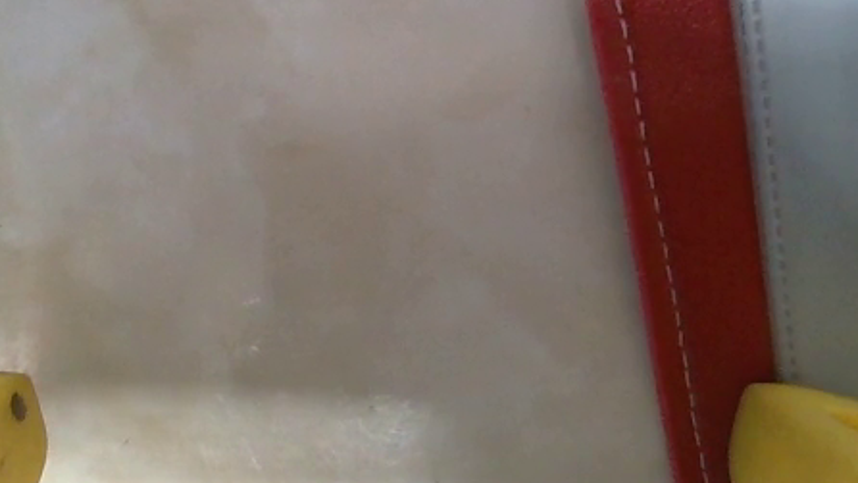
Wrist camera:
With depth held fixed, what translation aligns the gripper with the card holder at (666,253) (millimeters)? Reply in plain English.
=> Roughly 34 mm right and 20 mm up.
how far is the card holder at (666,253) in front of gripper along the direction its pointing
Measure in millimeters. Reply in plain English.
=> Roughly 7 mm ahead of the tips.
